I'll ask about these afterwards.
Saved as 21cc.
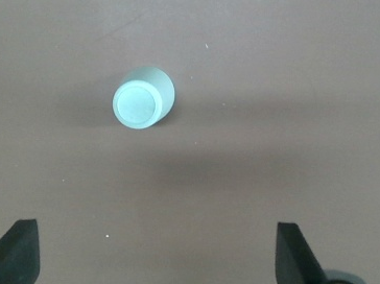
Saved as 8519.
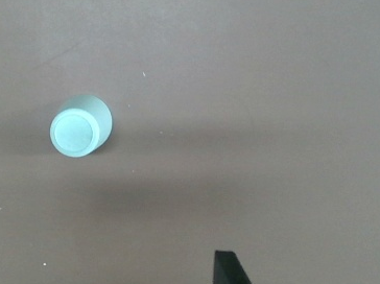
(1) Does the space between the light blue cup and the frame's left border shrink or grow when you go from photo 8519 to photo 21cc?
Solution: Grow
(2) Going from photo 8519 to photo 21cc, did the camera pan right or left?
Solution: Left
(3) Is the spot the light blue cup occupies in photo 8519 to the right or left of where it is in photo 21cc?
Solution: Left
